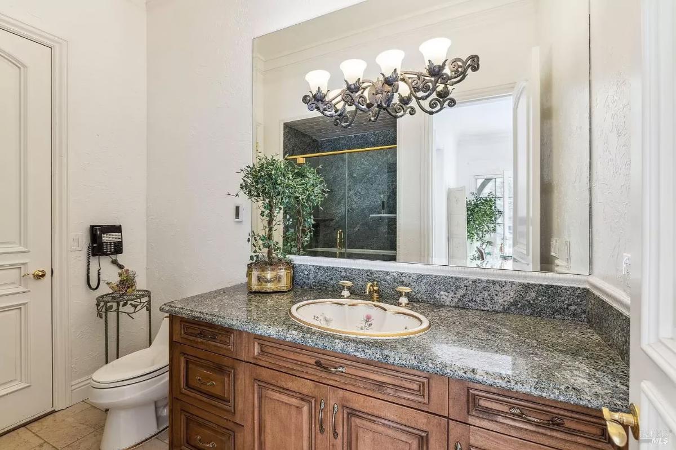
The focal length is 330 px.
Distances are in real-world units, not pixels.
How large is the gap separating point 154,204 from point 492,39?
94.6 inches

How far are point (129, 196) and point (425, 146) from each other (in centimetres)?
216

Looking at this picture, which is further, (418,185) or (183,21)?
(183,21)

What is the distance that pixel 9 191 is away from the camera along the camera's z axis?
1.89 meters

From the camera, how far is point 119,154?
2389 mm

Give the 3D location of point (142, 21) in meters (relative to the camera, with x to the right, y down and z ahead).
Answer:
(-1.49, -1.56, 2.53)

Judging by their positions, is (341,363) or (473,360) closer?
(473,360)

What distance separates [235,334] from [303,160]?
99 centimetres

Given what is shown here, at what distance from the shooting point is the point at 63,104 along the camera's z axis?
2.08m

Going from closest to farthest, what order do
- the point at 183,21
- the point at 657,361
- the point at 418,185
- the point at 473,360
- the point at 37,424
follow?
the point at 657,361
the point at 473,360
the point at 418,185
the point at 37,424
the point at 183,21

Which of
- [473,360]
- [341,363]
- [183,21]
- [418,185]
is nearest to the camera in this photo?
[473,360]

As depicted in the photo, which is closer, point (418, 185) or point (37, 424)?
point (418, 185)

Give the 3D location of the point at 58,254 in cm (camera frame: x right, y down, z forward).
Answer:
(-176, 18, 208)

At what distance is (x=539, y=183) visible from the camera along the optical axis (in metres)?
1.30

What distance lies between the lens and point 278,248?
1758 millimetres

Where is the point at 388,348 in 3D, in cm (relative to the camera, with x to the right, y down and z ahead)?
(15, 37, 100)

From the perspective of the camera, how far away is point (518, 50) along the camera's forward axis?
1343 mm

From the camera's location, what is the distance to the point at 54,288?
207cm

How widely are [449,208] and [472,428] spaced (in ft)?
2.83

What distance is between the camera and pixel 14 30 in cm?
190

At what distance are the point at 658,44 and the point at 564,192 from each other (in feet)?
2.77

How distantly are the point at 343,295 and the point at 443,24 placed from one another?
1315 mm

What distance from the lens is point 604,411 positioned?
1.89ft
